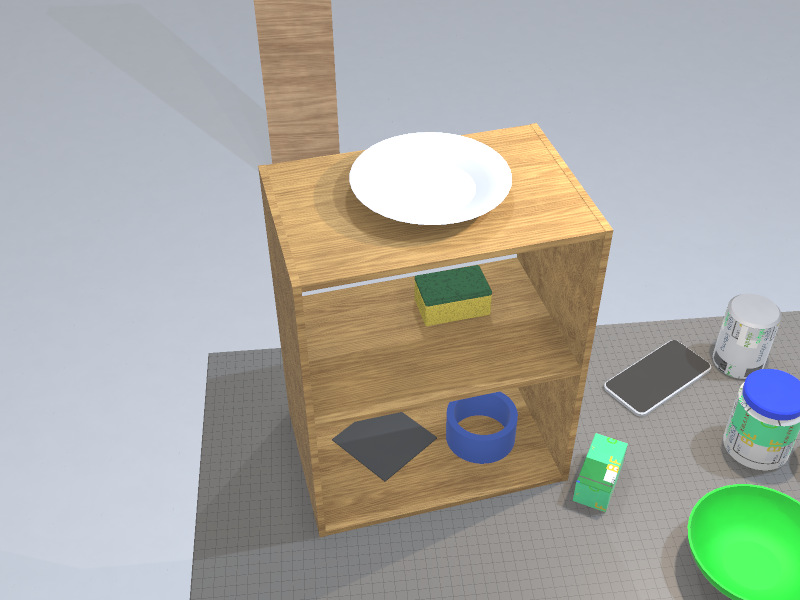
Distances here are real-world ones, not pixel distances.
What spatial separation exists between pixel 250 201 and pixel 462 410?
2.09m

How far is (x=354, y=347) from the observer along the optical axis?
114.6 centimetres

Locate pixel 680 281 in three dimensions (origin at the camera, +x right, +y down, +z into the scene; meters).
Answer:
(0.868, -0.057, 2.929)

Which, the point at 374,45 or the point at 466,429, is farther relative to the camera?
the point at 374,45

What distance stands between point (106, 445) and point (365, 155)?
1.67 m

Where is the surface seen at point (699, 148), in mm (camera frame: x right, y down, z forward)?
(1103, -558, 3484)

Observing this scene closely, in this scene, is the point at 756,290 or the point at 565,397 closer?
the point at 565,397

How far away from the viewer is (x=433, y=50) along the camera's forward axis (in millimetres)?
4066

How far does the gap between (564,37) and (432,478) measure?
3282 mm

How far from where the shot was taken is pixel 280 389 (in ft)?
4.54

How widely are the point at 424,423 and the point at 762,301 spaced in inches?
20.33

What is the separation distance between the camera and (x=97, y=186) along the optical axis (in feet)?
10.91

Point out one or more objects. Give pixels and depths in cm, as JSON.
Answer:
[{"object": "tile", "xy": [385, 442], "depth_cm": 129.6}, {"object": "sponge", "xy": [452, 295], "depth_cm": 115.6}]

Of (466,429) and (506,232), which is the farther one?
(466,429)

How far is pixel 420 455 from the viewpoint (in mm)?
1282

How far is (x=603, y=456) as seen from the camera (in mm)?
1237

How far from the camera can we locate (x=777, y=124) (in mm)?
3605

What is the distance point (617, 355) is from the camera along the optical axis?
1433 mm
